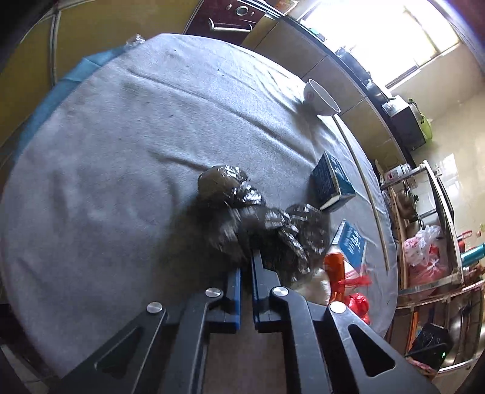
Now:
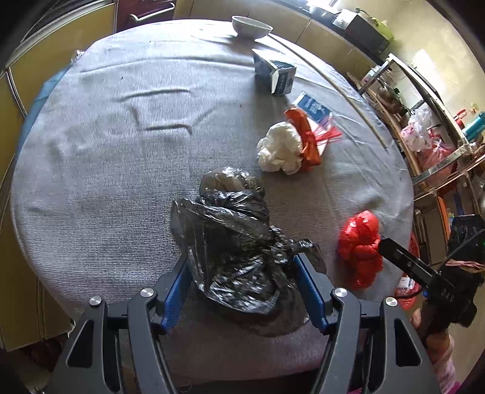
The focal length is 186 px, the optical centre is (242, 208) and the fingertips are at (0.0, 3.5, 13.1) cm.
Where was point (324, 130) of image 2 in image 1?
[355, 275]
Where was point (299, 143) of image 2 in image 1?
[328, 296]
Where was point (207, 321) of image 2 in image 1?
out of view
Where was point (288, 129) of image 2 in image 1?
[323, 281]
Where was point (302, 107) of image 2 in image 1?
[342, 246]
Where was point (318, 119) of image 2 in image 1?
[353, 263]
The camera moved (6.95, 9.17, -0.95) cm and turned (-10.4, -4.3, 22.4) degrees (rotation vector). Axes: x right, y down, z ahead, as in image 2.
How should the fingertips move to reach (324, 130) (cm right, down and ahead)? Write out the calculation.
Same point in image 1: (355, 275)
Lens distortion: too large to triangulate
Depth ≈ 18.7 cm
Right of the camera ≈ 9.5 cm
Down from the camera ≈ -9.0 cm
From the fingertips = (right, down, depth) - fingertips = (9.5, -9.0, 18.7) - (0.0, 3.5, 13.1) = (9.5, -12.5, 5.6) cm
Is that point where the fingertips would close? no
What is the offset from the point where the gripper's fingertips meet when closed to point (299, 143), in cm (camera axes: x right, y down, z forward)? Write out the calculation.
Same point in image 1: (328, 296)
Lens distortion: too large to triangulate
Depth ≈ 16.9 cm
Right of the camera ≈ 5.6 cm
Down from the camera ≈ -6.4 cm
From the fingertips = (right, down, depth) - fingertips = (5.6, -6.4, 16.9) - (0.0, 3.5, 13.1) = (5.6, -9.9, 3.8) cm
Is that point where the fingertips would close? no
